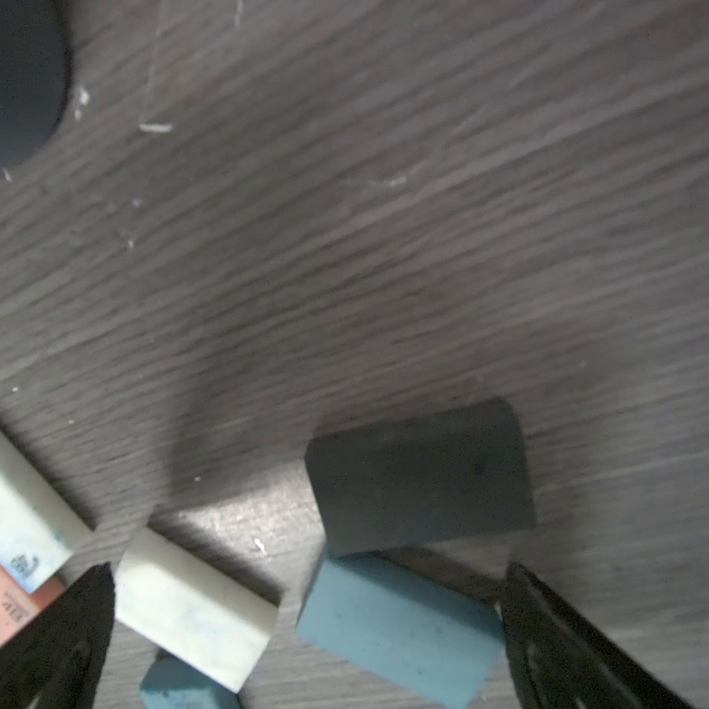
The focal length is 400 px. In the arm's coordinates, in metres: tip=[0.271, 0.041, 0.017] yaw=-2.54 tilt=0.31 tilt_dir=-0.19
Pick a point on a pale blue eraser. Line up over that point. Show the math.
Pale blue eraser: at (394, 627)
Where the gripper would land: (319, 578)
Offset right in the picture ≈ 0.019 m
Offset up in the picture ≈ -0.009 m
Picture right, in the arm's axes = (cos(yaw), sin(yaw)) = (cos(-2.54), sin(-2.54)) = (-0.824, -0.566)
Picture up, in the arm's axes = (-sin(yaw), cos(yaw)) = (0.566, -0.824)
Move = offset right * picture right + offset up * picture up = 0.019 * (-0.824, -0.566) + (-0.009) * (0.566, -0.824) = (-0.021, -0.003) m
Target = tip + move = (0.271, 0.041) + (-0.021, -0.003) = (0.250, 0.038) m
Length of the move = sqrt((-0.021)^2 + (-0.003)^2) = 0.021 m
Lined up before the move (within 0.02 m)? 0.021 >= 0.02, so no
